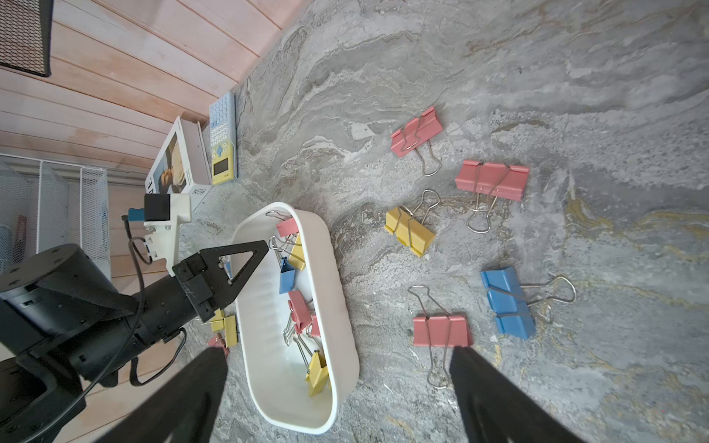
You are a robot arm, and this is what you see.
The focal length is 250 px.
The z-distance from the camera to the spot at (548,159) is 0.20 metres.
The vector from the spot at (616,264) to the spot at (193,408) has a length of 0.26 metres.
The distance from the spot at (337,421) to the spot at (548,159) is 0.36 metres.
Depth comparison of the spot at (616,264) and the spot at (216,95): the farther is the spot at (216,95).
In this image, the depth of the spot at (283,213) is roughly 0.33 metres.
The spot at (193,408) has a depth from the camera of 0.08 metres.
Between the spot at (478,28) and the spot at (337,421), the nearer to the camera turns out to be the spot at (478,28).
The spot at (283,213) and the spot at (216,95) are 0.38 metres apart.
